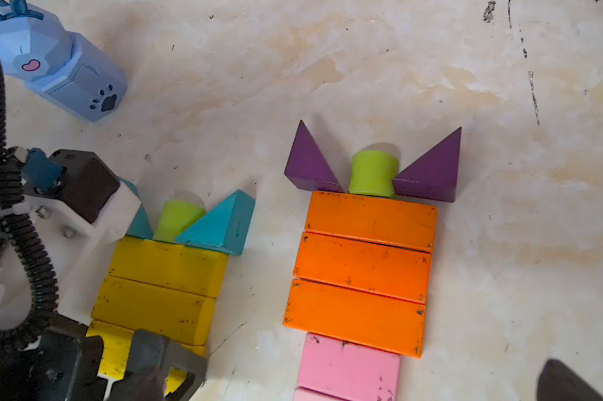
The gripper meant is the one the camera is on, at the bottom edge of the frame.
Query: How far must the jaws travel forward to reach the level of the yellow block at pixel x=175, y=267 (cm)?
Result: around 15.9 centimeters
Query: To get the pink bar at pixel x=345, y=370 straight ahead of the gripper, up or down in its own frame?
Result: down
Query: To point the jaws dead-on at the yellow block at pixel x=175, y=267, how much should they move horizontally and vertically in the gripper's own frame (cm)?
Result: left 12.5 centimeters / down 9.3 centimeters
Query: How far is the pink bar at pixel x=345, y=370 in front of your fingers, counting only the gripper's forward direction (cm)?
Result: around 9.4 centimeters
